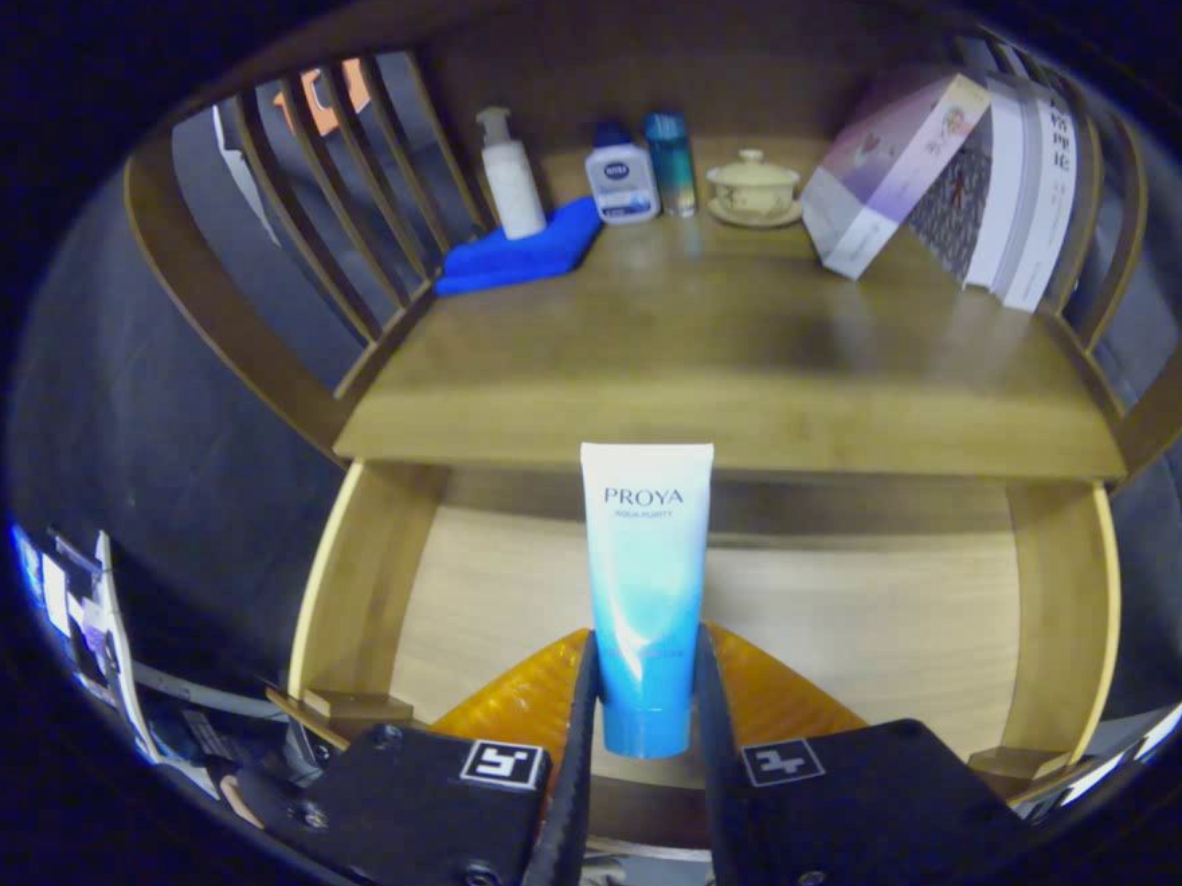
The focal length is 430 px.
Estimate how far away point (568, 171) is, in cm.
33.6
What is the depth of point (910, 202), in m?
0.191
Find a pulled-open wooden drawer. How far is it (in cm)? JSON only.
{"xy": [856, 616], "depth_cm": 24.7}
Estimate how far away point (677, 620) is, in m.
0.121
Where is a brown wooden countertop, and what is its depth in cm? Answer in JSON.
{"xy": [721, 361], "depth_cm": 23.1}
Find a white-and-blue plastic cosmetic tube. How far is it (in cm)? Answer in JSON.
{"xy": [646, 583], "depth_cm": 12.1}
